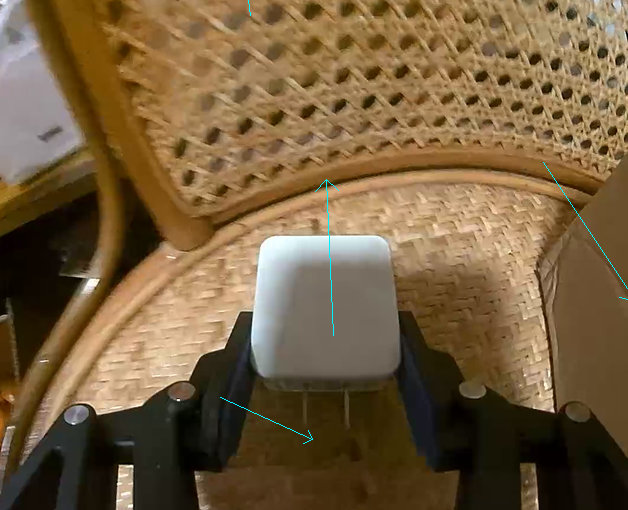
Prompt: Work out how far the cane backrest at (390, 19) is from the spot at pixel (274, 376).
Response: 5.1 in.

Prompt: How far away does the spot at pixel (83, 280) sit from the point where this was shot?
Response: 5.8 in.

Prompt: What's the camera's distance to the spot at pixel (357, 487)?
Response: 4.5 in.

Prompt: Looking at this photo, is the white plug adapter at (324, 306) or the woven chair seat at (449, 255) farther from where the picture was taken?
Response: The woven chair seat.

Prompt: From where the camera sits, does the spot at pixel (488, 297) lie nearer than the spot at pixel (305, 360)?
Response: No.

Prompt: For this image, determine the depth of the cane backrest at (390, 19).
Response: 4.5 in.

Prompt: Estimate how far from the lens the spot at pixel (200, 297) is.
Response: 6.1 in.

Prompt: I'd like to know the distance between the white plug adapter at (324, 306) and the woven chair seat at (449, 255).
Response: 3.5 in.

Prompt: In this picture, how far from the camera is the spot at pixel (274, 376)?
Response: 3.8 in.

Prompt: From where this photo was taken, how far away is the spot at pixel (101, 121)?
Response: 4.5 in.

